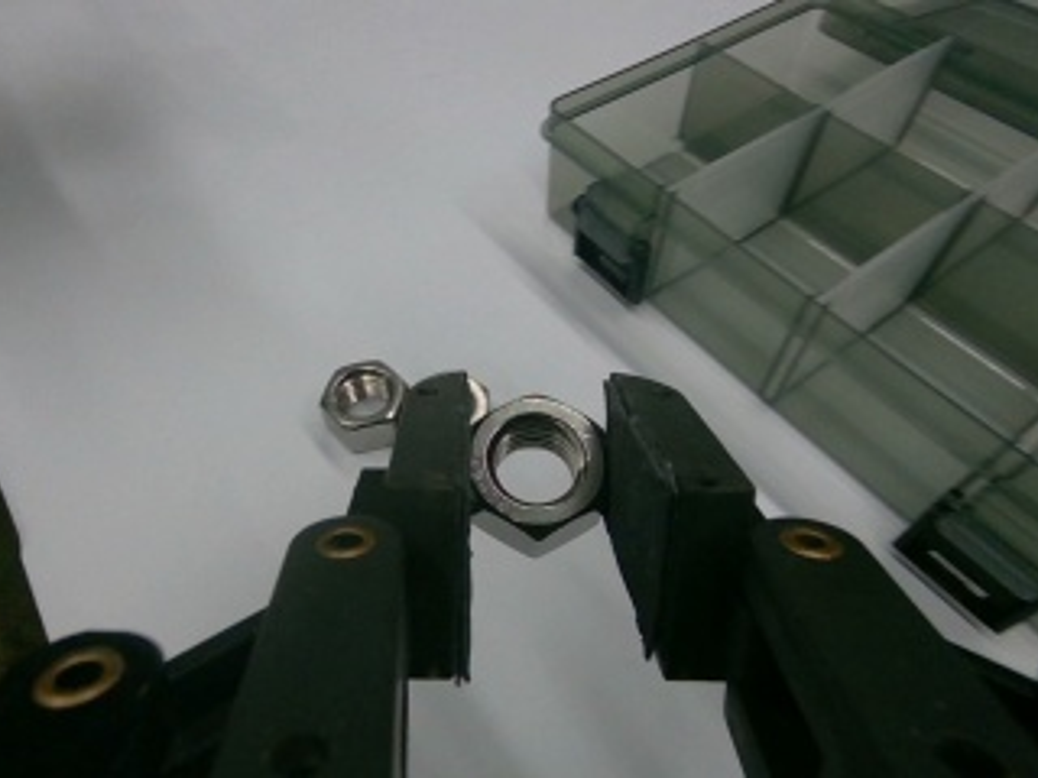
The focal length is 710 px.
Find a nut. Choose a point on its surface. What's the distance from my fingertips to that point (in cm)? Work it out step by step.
Where the fingertips would meet: at (534, 429), depth ≈ 11.2 cm
Nut: at (361, 397), depth ≈ 18.8 cm
Forward = object depth - fingertip depth = 18.8 - 11.2 = 7.6 cm
Right of the fingertips ≈ -4.0 cm
Down from the fingertips ≈ -0.4 cm
Total distance = √(forward² + right² + down²) = √(7.6² + (-4.0)² + (-0.4)²) = 8.6 cm
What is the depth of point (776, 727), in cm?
6.3
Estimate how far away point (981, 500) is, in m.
0.14
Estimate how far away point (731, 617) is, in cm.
7.1
